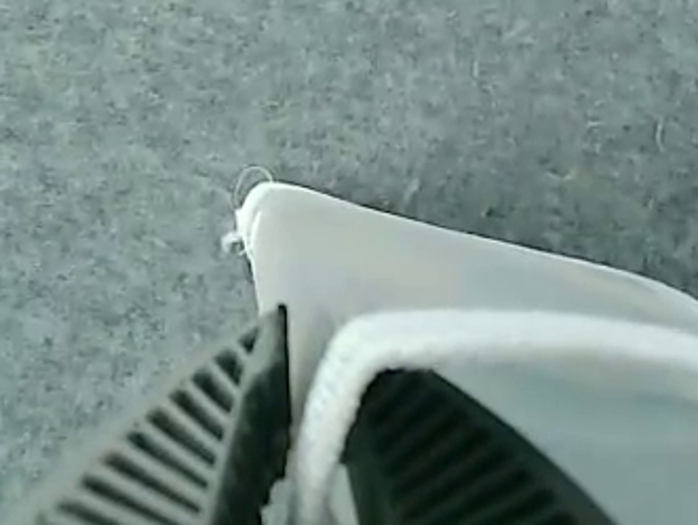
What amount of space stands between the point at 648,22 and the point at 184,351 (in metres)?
0.222

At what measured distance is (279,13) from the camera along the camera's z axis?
0.352m

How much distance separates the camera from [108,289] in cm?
31.3

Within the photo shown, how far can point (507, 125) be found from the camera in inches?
13.77

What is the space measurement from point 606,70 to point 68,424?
0.233m

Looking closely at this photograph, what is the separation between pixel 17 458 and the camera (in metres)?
0.295

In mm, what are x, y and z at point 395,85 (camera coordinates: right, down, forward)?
(17, -66, 349)

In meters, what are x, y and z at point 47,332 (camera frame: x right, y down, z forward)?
(-0.095, 0.022, 0.307)

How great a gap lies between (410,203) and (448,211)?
0.046ft

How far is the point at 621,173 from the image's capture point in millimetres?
350

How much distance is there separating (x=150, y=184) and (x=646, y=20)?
0.670ft

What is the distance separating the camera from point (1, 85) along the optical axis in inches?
12.95

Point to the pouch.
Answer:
[566, 359]

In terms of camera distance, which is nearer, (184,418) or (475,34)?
(184,418)

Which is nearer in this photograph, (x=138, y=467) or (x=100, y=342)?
(x=138, y=467)

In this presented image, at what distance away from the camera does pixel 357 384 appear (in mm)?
125

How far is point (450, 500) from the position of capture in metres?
0.101
